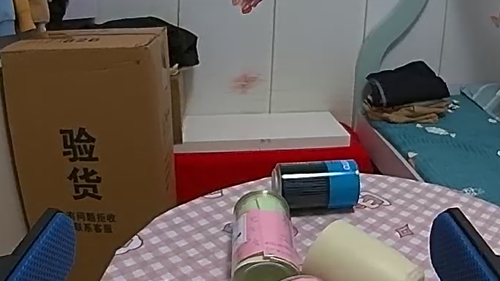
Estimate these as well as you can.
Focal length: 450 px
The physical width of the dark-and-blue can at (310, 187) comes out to 7 cm.
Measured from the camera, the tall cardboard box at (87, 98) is 111 cm away.
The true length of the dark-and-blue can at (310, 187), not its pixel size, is 11 cm.
